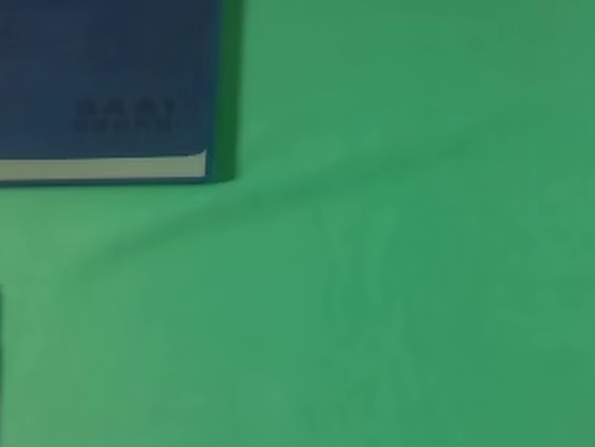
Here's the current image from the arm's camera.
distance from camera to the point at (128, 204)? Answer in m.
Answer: 0.483 meters
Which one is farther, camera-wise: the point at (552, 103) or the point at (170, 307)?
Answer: The point at (552, 103)
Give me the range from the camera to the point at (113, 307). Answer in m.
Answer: 0.449 meters
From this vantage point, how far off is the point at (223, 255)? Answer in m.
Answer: 0.464 meters
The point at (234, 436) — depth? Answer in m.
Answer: 0.409 meters
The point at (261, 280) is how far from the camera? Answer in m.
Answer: 0.454 meters
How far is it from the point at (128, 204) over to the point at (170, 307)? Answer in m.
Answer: 0.057 meters
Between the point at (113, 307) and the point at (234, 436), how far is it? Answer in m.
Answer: 0.076 meters
